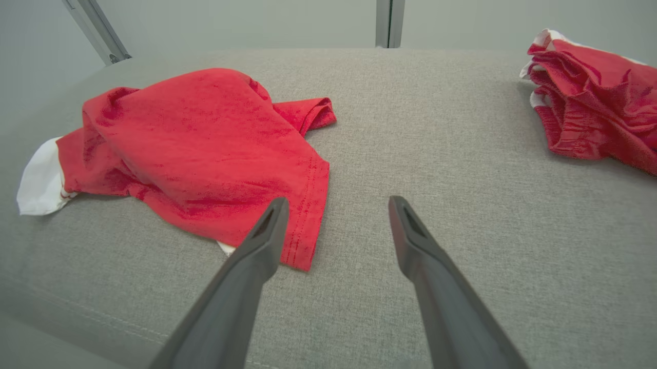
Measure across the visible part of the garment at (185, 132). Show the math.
Actual size ≈ 14.5 cm
Endpoints: (167, 221), (198, 71)
Apparent size = √((198 − 167)² + (221 − 71)²) = 153 px
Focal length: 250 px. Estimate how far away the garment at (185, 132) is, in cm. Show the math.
Depth = focal length × actual size ÷ apparent size = 250 × 14.5 ÷ 153 = 23.7 cm
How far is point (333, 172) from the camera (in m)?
0.239
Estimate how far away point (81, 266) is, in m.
0.224
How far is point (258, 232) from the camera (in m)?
0.090
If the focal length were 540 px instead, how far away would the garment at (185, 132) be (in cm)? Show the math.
Depth = focal length × actual size ÷ apparent size = 540 × 14.5 ÷ 153 = 51.2 cm
